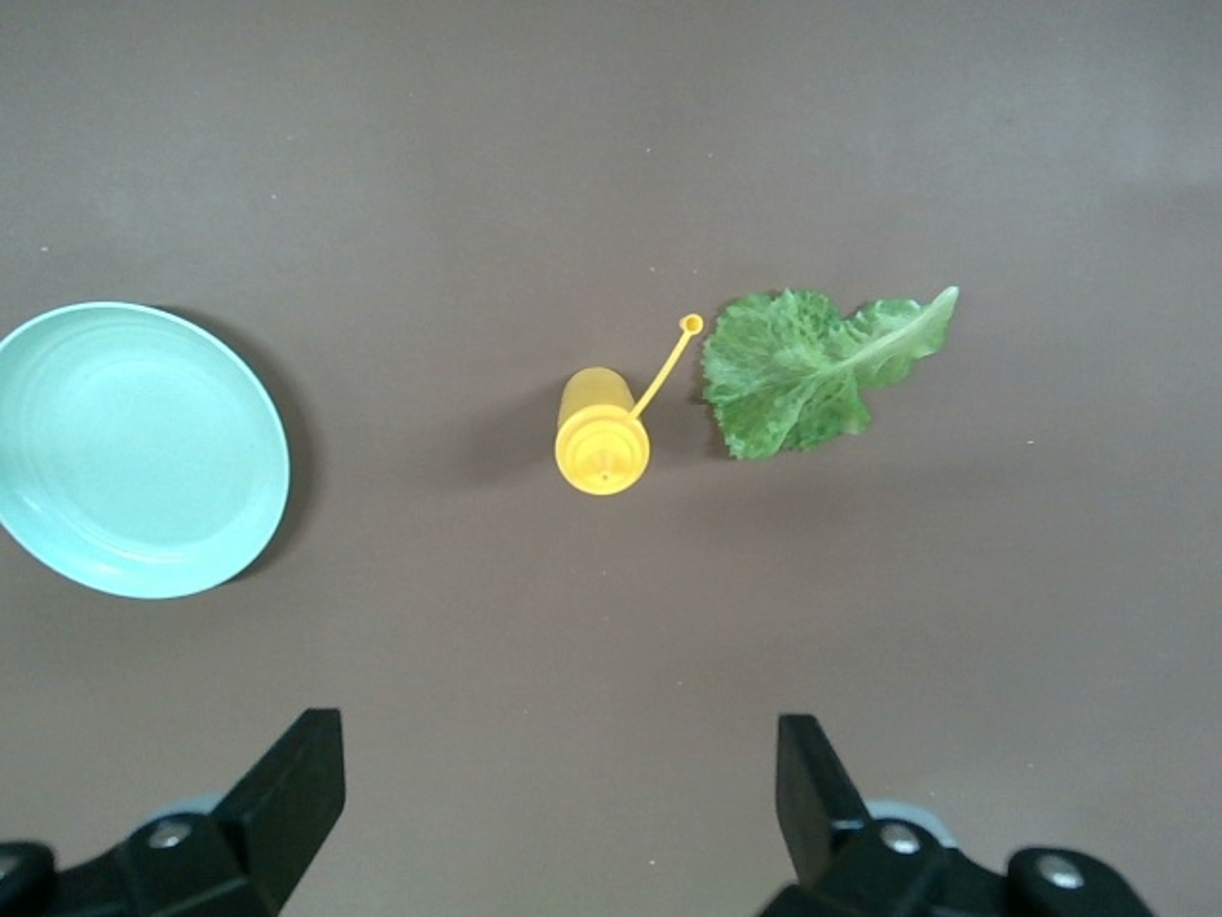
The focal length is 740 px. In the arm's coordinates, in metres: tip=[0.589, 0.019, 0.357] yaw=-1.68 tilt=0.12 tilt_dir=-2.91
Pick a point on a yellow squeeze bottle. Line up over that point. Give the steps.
Yellow squeeze bottle: pixel (600, 438)
Where the gripper would land: (571, 484)
Offset right in the picture ~ 0.015 m
Offset up in the picture ~ 0.024 m
Picture right, in the arm's axes = (cos(yaw), sin(yaw)) = (cos(-1.68), sin(-1.68)) = (-0.109, -0.994)
Picture up, in the arm's axes = (-sin(yaw), cos(yaw)) = (0.994, -0.109)
Move = offset right * picture right + offset up * picture up = 0.015 * (-0.109, -0.994) + 0.024 * (0.994, -0.109) = (0.022, -0.018) m
Target = tip + move = (0.589, 0.019) + (0.022, -0.018) = (0.611, 0.001) m
Length of the move = sqrt(0.022**2 + (-0.018)**2) = 0.028 m
Lined up to begin with (within 0.02 m)? 0.028 >= 0.02, so no
